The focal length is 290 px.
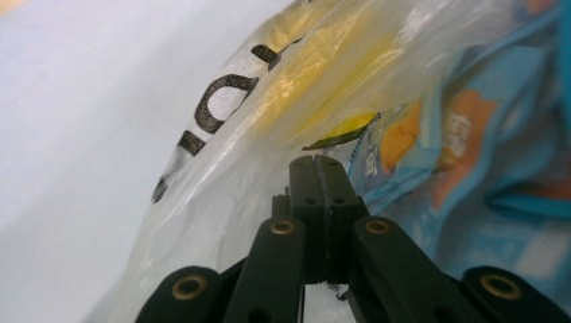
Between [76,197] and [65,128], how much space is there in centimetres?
4.8

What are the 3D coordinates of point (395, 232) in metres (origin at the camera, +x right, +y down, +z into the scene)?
(0.026, 0.017, 0.070)

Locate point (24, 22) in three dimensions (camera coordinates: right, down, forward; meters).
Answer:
(-0.191, -0.102, 0.213)

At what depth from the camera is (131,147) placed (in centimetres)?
19.2

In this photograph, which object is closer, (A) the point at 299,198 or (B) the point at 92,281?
(A) the point at 299,198

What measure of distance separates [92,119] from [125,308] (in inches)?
4.83

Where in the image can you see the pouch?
(470, 155)

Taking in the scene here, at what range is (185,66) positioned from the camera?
21.4 cm

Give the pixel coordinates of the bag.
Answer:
(256, 115)

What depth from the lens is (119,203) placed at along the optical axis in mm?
180

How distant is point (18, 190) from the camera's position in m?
0.176

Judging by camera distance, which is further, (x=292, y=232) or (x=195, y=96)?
(x=195, y=96)

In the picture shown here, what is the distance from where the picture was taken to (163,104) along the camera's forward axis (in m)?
0.203

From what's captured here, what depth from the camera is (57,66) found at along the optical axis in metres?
0.204

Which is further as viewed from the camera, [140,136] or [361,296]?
[140,136]

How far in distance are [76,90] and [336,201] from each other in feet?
0.676

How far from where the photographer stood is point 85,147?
18.9cm

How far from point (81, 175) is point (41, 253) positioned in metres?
0.049

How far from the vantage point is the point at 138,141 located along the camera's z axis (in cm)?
19.3
